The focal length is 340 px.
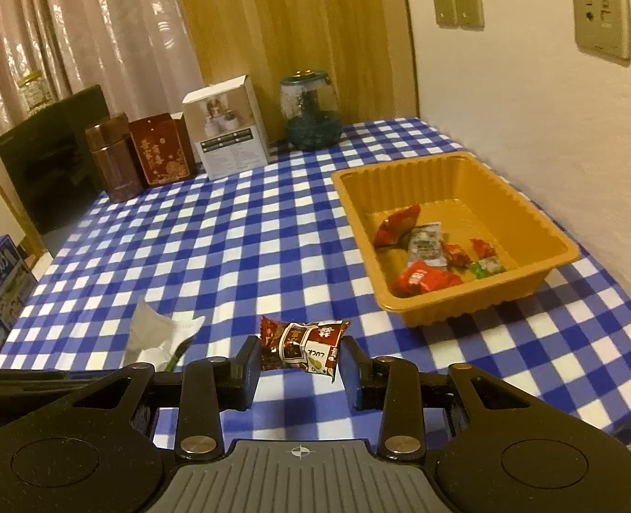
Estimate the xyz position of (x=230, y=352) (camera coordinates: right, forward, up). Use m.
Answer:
(-0.086, 0.337, -0.097)

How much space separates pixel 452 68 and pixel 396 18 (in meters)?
0.218

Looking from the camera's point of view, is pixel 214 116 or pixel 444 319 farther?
pixel 214 116

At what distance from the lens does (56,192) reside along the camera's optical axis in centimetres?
84.9

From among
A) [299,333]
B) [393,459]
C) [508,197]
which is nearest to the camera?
[393,459]

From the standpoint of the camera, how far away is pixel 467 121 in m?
0.601

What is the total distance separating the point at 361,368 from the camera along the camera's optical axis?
0.326ft

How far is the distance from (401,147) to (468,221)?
29.2 cm

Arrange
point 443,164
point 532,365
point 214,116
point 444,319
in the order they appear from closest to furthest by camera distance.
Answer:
point 532,365, point 444,319, point 443,164, point 214,116

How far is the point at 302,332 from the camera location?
14.3cm

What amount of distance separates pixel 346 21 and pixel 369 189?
47.7 cm

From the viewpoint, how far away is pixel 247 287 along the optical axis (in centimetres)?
41.4

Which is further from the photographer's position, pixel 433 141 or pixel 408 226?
pixel 433 141

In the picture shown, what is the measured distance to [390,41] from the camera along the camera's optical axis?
0.701 metres

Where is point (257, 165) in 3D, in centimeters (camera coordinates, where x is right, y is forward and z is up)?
(-12.0, 70.3, 19.1)

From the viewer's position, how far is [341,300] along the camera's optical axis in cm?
37.2

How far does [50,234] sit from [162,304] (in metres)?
0.868

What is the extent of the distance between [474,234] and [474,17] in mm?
374

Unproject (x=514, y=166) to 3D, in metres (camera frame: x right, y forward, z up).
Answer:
(0.326, 0.488, 0.146)

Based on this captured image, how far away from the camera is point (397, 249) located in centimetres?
42.0

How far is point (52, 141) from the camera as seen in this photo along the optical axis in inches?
29.74

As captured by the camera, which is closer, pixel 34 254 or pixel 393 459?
pixel 393 459

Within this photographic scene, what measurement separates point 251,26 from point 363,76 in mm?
287
